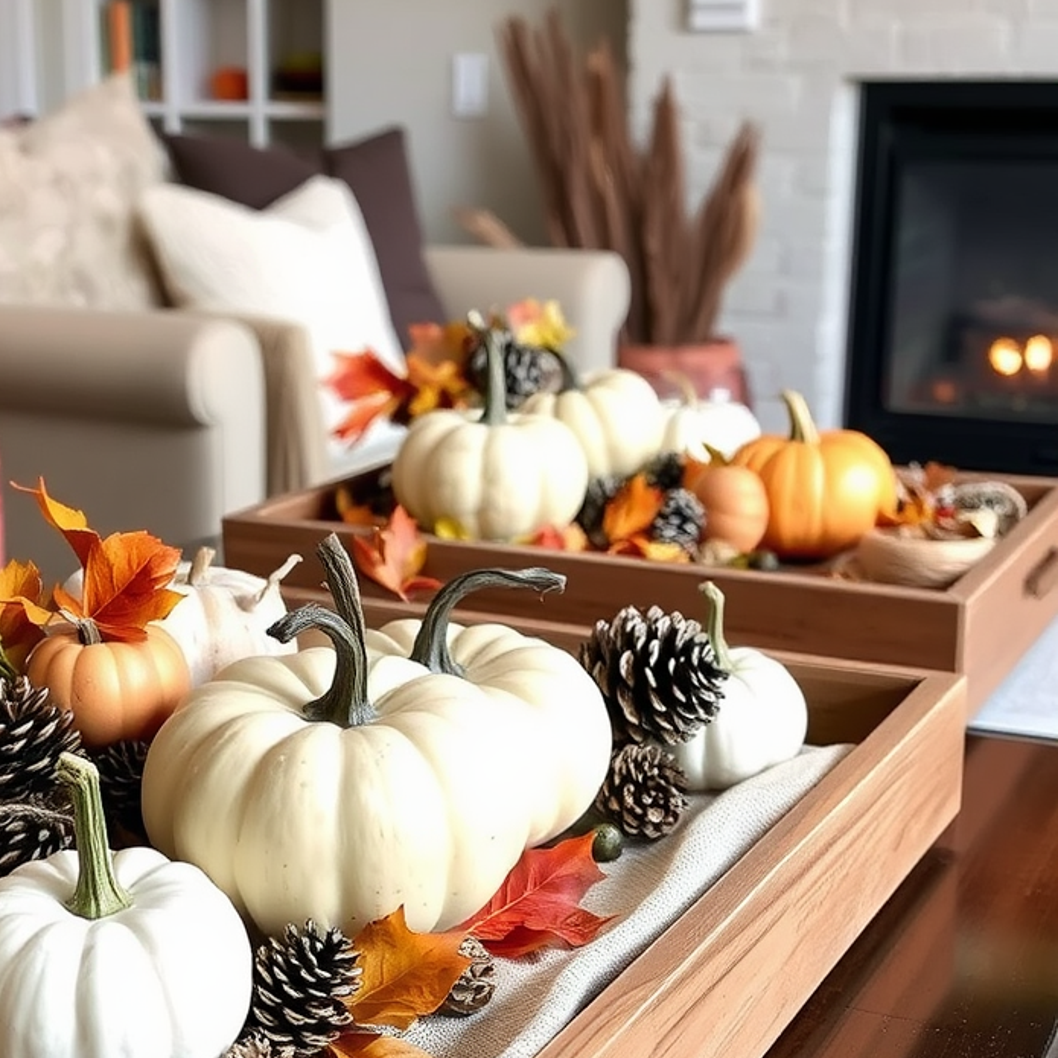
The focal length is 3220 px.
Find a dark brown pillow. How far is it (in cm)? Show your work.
Pixel: (361, 178)
Opposite edges: (178, 133), (443, 308)
Size in pixels = √((443 - 178)² + (308 - 133)²) = 318 px
Actual size ≈ 44.3 cm
Depth = focal length · actual size / size in pixels = 3220 · 44.3 / 318 = 448.6 cm
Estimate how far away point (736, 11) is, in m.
5.045
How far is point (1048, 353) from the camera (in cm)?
510.6
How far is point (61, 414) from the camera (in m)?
3.943
